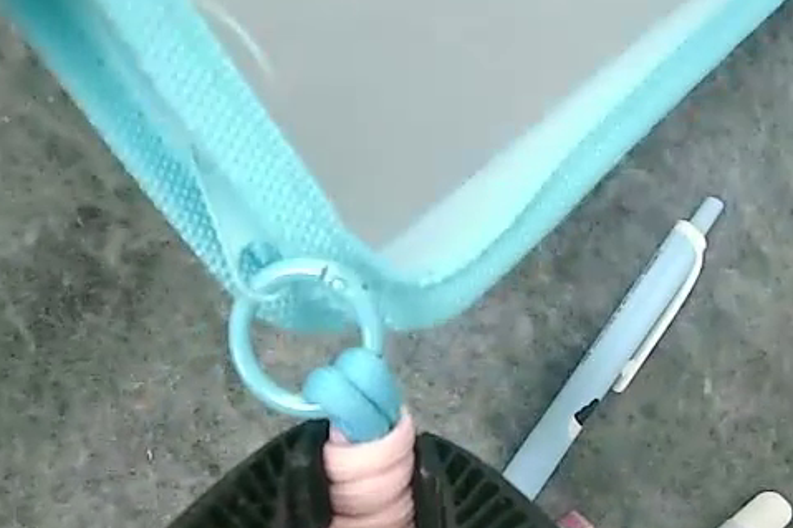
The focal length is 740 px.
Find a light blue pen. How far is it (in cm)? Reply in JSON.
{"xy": [646, 313], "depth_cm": 20.8}
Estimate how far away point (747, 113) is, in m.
0.207
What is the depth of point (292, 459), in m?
0.118
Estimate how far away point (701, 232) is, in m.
0.208
